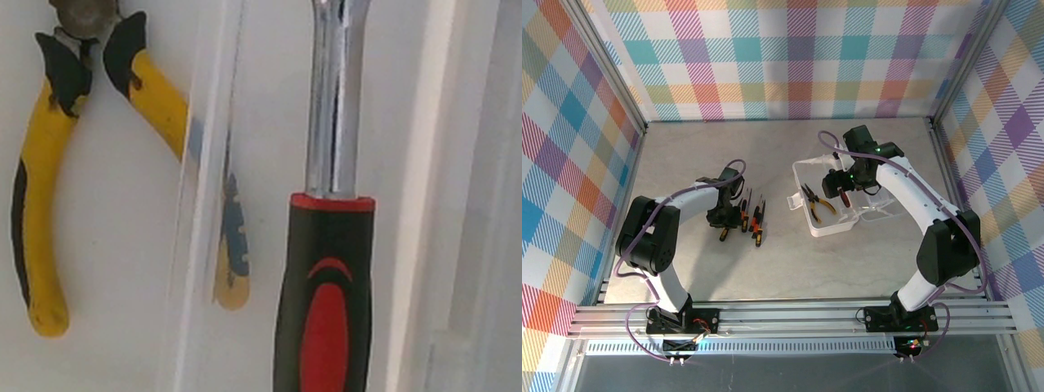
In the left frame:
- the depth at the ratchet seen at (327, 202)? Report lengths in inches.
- approximately 5.6in
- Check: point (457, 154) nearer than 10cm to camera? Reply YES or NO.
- NO
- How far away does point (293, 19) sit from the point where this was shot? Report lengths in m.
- approximately 0.224m
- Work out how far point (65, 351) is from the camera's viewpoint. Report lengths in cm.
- approximately 24.1cm
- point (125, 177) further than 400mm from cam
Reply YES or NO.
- NO
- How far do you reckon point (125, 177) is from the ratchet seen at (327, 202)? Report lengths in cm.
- approximately 10.6cm
